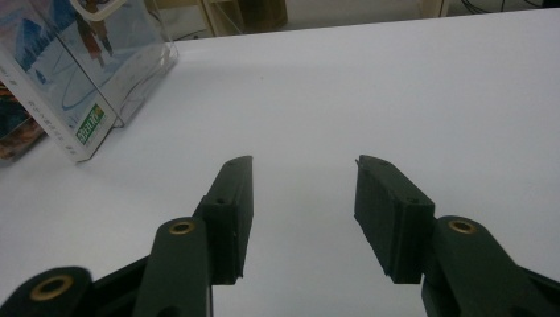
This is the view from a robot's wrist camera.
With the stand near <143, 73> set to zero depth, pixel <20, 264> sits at -13.4 cm.
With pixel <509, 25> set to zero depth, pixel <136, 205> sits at -7.1 cm.
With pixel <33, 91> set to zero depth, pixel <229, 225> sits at -14.6 cm.
